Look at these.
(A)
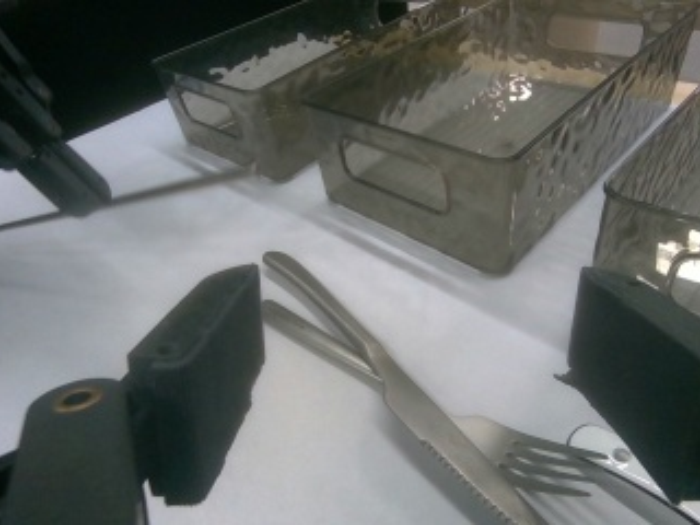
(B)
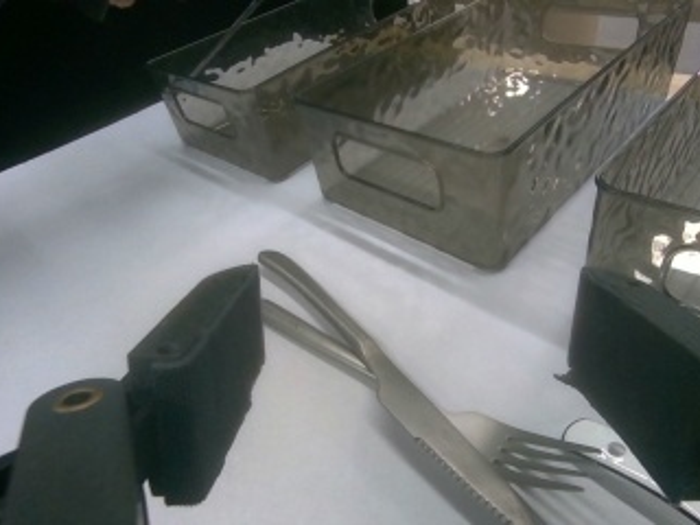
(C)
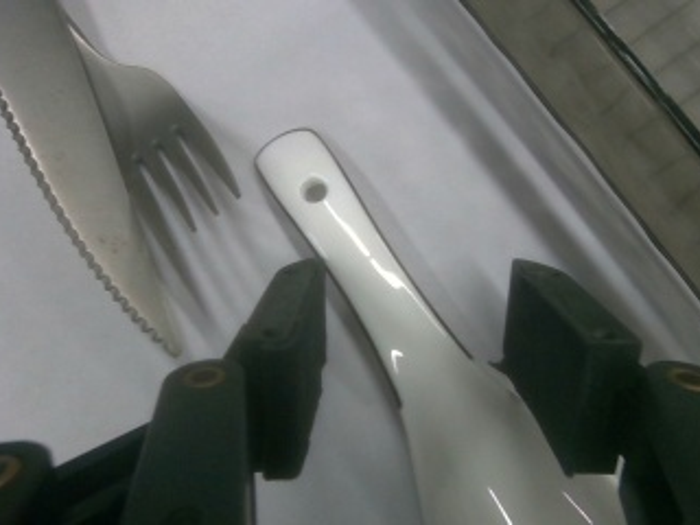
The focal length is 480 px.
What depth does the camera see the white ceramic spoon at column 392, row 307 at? Around 110 mm
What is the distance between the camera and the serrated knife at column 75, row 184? Around 108 mm
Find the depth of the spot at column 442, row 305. Around 116 mm
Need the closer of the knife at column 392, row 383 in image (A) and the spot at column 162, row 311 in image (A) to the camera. The knife at column 392, row 383 in image (A)
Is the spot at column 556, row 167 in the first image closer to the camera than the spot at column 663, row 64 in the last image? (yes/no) No
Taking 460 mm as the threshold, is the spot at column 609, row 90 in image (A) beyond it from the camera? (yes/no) No
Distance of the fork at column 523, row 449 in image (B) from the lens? Around 186 mm
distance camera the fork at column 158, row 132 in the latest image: Around 118 mm
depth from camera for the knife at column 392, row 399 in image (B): Around 204 mm
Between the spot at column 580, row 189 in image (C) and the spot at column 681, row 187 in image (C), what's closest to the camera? The spot at column 681, row 187 in image (C)
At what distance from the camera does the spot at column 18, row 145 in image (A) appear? Around 263 mm
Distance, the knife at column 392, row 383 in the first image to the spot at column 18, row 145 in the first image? Around 235 mm
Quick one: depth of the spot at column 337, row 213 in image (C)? Around 117 mm
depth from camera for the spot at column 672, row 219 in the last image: Around 103 mm
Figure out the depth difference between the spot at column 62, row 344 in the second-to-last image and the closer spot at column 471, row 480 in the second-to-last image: Around 116 mm
